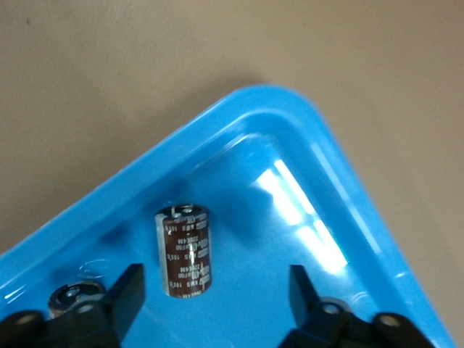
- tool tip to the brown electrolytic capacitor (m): 0.034
